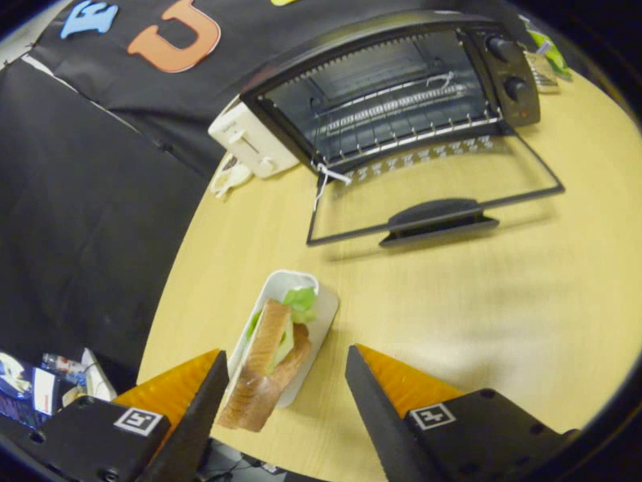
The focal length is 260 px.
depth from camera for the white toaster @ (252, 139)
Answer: Looking through the camera, the white toaster @ (252, 139) is about 15.5 inches away.
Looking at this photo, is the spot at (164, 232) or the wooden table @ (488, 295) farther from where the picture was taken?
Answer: When the spot at (164, 232) and the wooden table @ (488, 295) are compared by camera distance, the farther is the spot at (164, 232).
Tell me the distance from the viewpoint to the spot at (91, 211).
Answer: The distance from the camera to the spot at (91, 211) is 24.5 inches.
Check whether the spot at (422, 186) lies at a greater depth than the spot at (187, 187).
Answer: No.
